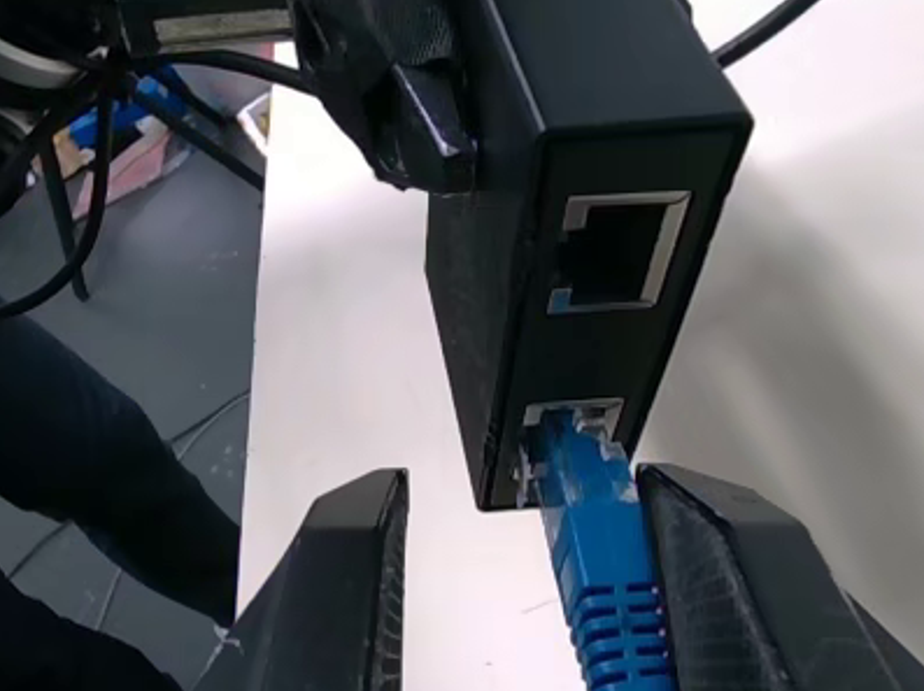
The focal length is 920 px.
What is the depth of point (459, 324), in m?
0.118
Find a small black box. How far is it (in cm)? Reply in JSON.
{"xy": [564, 268], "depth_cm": 9.0}
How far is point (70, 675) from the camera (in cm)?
83.8
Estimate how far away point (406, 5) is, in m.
0.096
